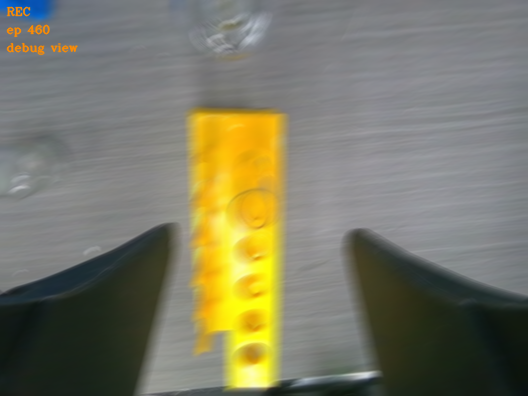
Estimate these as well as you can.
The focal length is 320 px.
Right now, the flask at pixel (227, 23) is 170 millimeters from the gripper tips.
